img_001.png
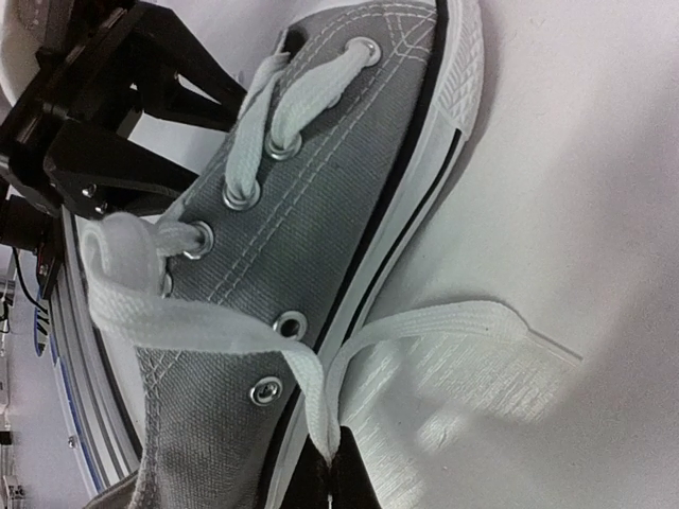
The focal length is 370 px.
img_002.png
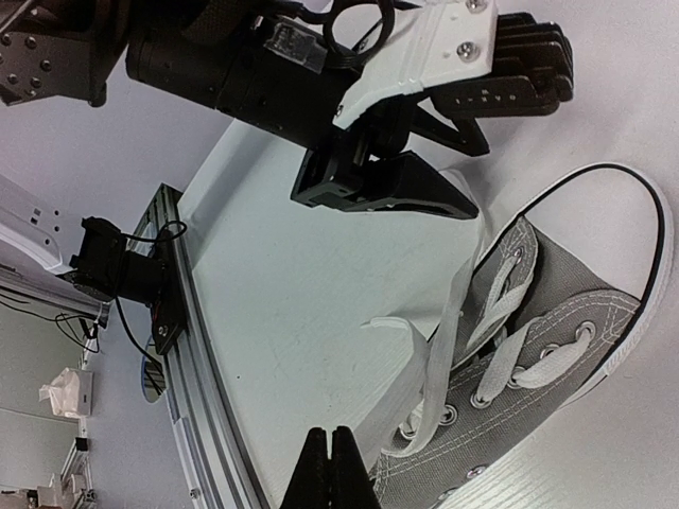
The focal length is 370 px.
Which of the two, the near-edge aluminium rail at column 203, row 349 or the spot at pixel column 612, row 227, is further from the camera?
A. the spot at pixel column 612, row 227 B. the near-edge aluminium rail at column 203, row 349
B. the near-edge aluminium rail at column 203, row 349

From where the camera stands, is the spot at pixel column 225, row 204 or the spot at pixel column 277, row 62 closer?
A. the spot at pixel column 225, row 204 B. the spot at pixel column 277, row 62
B. the spot at pixel column 277, row 62

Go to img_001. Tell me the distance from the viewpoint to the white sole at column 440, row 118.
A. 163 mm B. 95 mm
B. 95 mm

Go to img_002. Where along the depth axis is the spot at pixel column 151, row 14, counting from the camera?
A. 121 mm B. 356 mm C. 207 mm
A. 121 mm

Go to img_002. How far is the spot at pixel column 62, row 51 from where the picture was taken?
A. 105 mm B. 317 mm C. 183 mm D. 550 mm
A. 105 mm

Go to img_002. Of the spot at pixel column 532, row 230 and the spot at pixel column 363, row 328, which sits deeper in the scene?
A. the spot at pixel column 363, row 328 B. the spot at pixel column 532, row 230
A. the spot at pixel column 363, row 328

